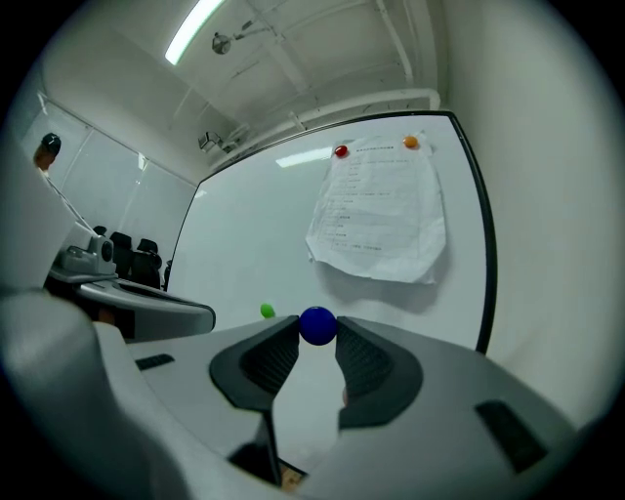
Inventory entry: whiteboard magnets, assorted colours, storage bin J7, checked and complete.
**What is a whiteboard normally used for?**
Writing and drawing with markers

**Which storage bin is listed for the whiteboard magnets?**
Bin J7

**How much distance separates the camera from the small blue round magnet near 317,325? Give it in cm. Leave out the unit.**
10.5

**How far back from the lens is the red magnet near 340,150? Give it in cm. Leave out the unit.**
28.5

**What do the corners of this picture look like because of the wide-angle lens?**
The corners are dark, with the view fading to black around a rounded image.

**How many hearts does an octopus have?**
An octopus has three hearts.

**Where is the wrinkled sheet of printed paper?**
It is hanging on the whiteboard.

